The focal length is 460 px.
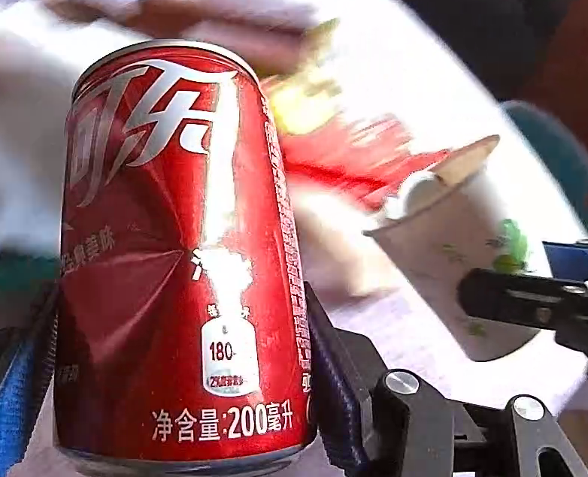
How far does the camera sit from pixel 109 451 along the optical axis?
7.5 cm

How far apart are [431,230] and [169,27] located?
0.178m

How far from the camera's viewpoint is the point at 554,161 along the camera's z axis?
2.032ft

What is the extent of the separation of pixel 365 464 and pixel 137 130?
0.081 m

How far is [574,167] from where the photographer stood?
1.970 feet

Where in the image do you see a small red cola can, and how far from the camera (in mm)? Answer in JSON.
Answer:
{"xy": [180, 261], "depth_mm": 86}

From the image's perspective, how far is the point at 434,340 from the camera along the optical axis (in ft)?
0.943

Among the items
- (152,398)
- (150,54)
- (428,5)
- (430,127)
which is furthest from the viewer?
(428,5)

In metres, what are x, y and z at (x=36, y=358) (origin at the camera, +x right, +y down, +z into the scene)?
(-0.051, 0.027, 0.083)

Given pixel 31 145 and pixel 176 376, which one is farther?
pixel 31 145

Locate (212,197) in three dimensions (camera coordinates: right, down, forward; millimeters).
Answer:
(-17, -8, 93)

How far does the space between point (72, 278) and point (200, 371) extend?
0.118 ft

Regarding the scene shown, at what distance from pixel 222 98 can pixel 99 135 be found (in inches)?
1.17

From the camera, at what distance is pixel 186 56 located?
103 millimetres

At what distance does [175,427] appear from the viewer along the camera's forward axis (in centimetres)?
7.6

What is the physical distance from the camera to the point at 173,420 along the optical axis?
0.076 metres

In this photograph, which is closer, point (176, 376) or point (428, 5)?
point (176, 376)

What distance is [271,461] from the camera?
0.269 ft
